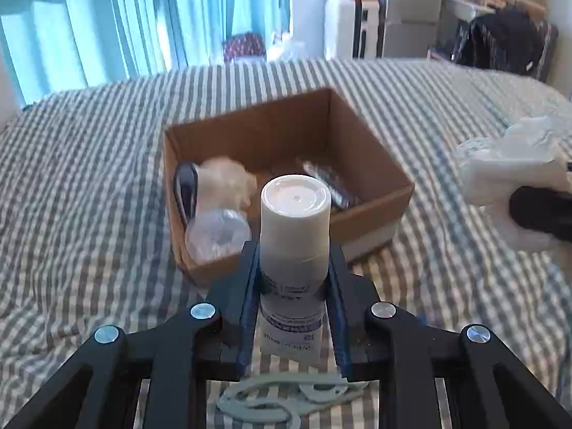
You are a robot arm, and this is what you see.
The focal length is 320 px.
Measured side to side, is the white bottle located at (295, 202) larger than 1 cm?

yes

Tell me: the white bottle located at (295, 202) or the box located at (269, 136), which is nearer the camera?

the white bottle

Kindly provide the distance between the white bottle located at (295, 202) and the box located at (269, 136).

33.0 cm

